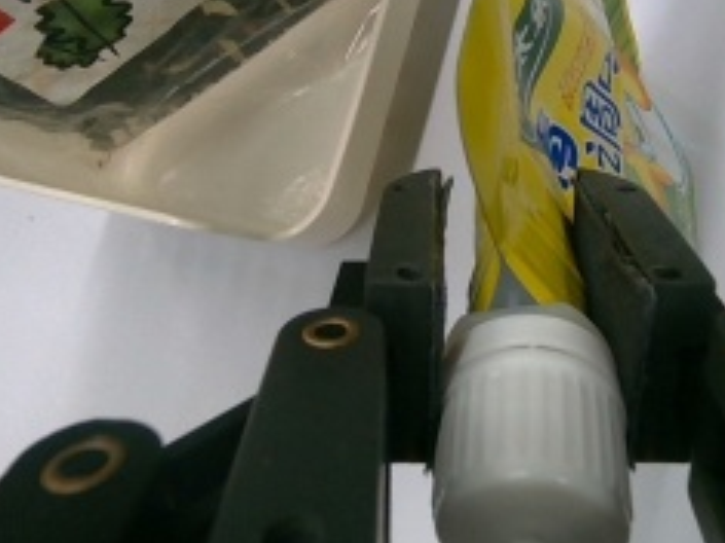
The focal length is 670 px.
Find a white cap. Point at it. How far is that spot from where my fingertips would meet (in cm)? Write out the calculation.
Where the fingertips would meet: pixel (495, 232), depth: about 11.4 cm
White cap: pixel (532, 436), depth: about 7.1 cm
Ahead = object depth - fingertip depth = 7.1 - 11.4 = -4.3 cm
Right of the fingertips: about 0.0 cm
Down from the fingertips: about 1.9 cm
Distance = sqrt(ahead^2 + right^2 + down^2) = sqrt((-4.3)^2 + 0.0^2 + 1.9^2) = 4.7 cm
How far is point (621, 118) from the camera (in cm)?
15.1
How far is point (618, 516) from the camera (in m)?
0.069
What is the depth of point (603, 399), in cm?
7.6
